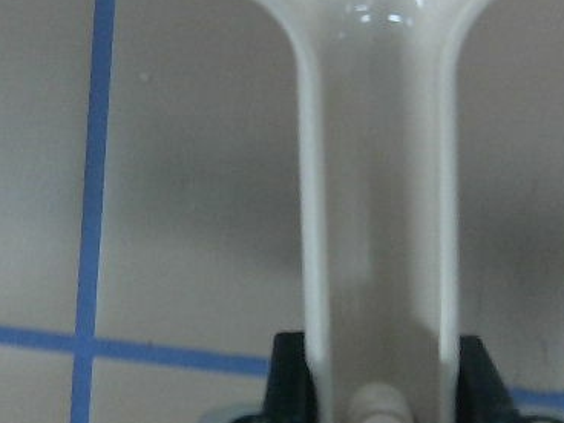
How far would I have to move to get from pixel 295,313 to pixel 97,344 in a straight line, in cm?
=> 10.2 centimetres.
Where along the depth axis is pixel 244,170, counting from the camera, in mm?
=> 352 millimetres.
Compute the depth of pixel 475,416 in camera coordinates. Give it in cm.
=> 12.0 centimetres.
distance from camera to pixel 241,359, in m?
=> 0.351 metres.
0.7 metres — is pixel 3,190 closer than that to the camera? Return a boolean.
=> True
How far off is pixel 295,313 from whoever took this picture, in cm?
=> 34.8 centimetres.
